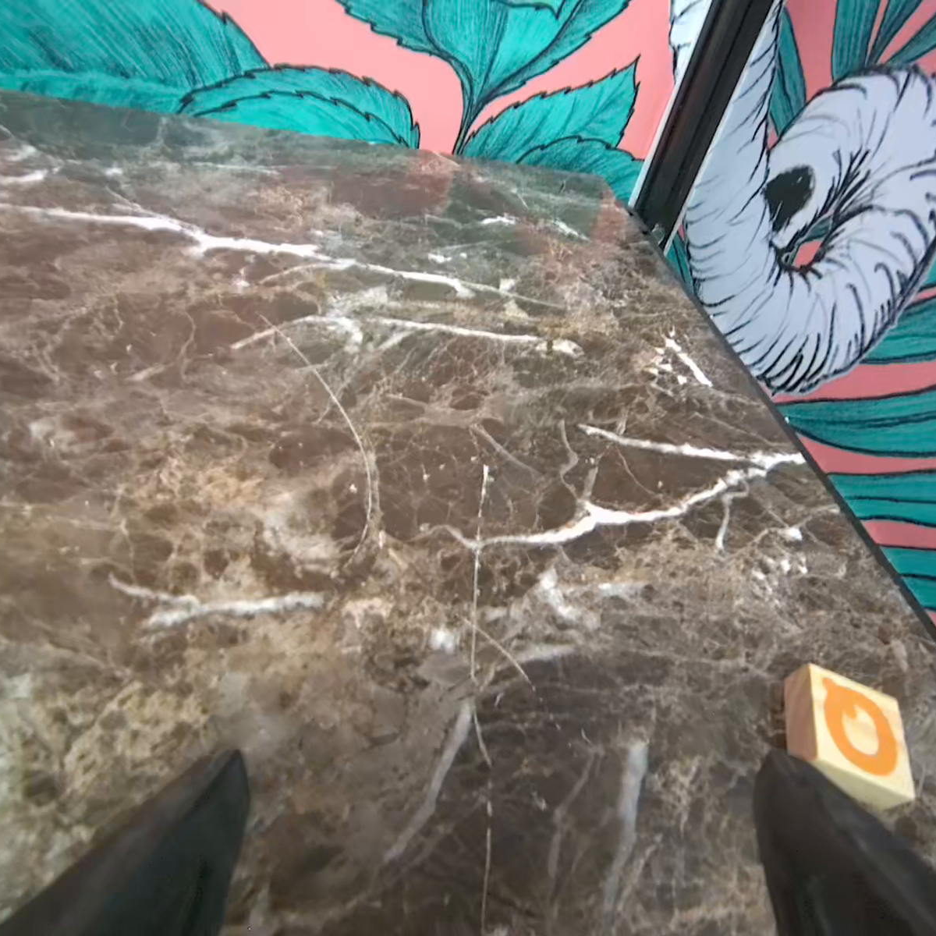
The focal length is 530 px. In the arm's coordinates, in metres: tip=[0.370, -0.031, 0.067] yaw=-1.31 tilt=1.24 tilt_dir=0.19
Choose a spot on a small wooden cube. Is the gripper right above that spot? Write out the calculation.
Small wooden cube: at (843, 726)
Where the gripper would land: (457, 849)
Error right in the picture ≈ 0.114 m
Error up in the picture ≈ 0.033 m
Picture right, in the arm's axes = (cos(yaw), sin(yaw)) = (cos(-1.31), sin(-1.31)) = (0.258, -0.966)
Picture up, in the arm's axes = (-sin(yaw), cos(yaw)) = (0.966, 0.258)
Move = error right × picture right + error up × picture up = 0.114 × (0.258, -0.966) + 0.033 × (0.966, 0.258) = (0.061, -0.102) m
Goal = tip + move = (0.370, -0.031) + (0.061, -0.102) = (0.431, -0.133) m
Distance to move = √(0.061² + (-0.102)²) = 0.119 m
Lined up (within 0.02 m)? 0.119 ≥ 0.02, so no
